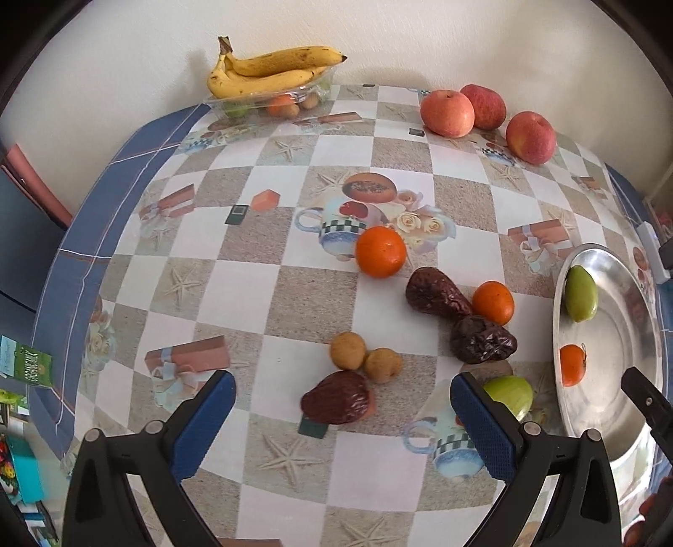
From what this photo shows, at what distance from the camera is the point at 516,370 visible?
16.8cm

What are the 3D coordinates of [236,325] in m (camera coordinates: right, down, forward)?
(-0.084, 0.023, 0.194)

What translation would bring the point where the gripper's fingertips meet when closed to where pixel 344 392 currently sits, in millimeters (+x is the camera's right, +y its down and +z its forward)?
(3, 24, 19)

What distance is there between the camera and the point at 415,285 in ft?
0.56

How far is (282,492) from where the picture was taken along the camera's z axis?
0.475 feet

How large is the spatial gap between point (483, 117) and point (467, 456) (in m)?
0.40

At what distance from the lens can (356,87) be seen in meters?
0.33

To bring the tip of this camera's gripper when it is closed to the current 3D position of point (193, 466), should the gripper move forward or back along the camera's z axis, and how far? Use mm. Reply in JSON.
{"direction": "back", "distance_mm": 69}

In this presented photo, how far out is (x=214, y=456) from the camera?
0.15 meters

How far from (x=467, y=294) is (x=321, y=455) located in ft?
0.55

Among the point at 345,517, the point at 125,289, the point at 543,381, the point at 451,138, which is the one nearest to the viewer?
the point at 345,517

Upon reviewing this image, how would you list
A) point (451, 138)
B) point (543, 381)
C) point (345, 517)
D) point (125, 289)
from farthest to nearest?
point (451, 138), point (125, 289), point (543, 381), point (345, 517)

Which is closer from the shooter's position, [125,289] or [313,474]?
[313,474]

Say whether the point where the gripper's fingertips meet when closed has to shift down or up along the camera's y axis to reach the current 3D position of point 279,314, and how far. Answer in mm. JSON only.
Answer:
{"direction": "up", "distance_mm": 20}

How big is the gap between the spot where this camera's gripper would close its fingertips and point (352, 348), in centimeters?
3.2

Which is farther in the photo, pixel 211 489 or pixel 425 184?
pixel 425 184

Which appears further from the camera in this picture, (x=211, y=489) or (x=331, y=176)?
(x=331, y=176)

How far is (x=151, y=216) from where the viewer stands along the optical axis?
24.7 centimetres

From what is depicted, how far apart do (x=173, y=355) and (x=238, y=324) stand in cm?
6.9

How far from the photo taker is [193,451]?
0.07 metres

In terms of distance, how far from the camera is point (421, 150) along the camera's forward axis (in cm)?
25.2

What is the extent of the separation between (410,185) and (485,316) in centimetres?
14.7

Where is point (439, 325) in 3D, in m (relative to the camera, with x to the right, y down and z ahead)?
(0.075, 0.022, 0.186)

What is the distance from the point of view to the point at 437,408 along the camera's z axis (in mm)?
164

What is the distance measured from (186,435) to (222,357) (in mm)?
129

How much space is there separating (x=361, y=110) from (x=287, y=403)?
373 millimetres

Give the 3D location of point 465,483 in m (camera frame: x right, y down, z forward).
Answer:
(0.092, 0.140, 0.138)
